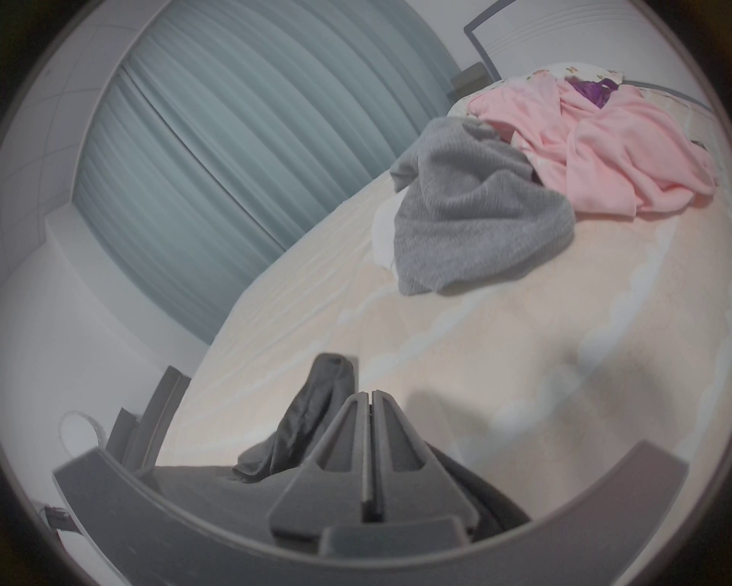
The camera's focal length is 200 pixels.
- sensor-to-spot at x=244, y=189 distance: 1.10 m.
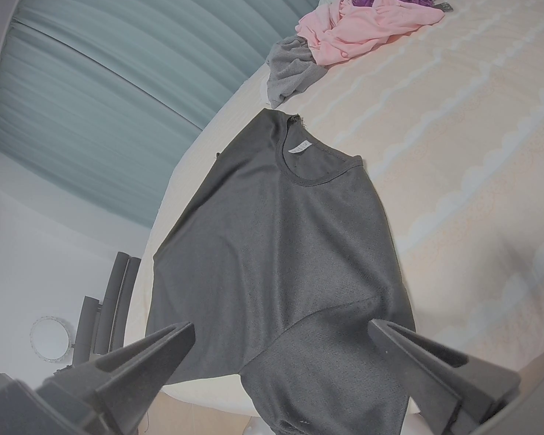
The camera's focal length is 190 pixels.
- sensor-to-spot at x=172, y=293 distance: 0.39 m.
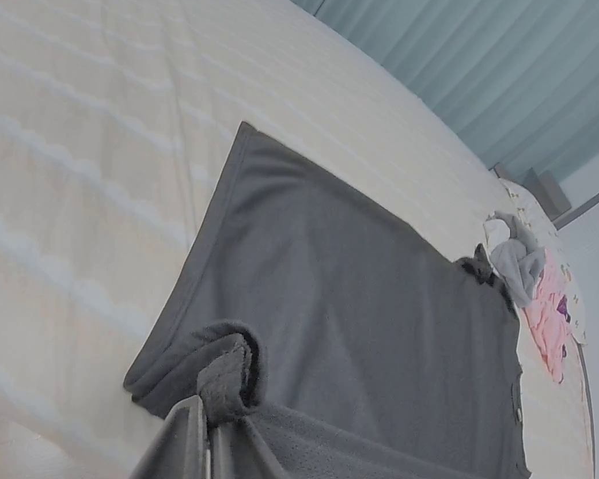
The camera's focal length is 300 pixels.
- sensor-to-spot at x=68, y=424 distance: 0.11 m.
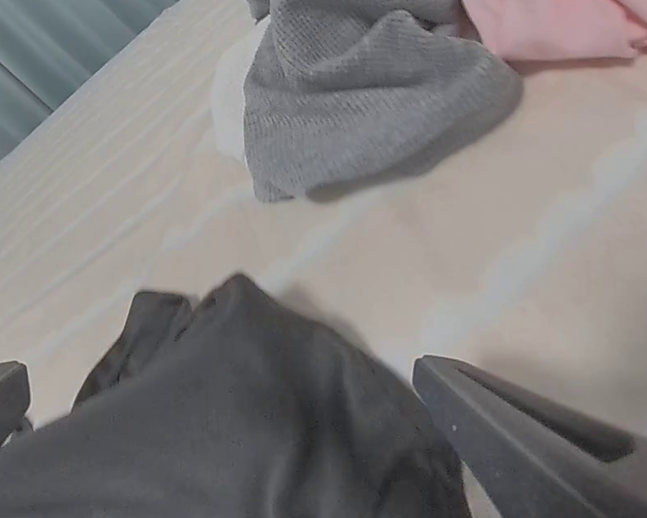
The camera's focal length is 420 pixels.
- sensor-to-spot at x=464, y=29 distance: 0.20 m.
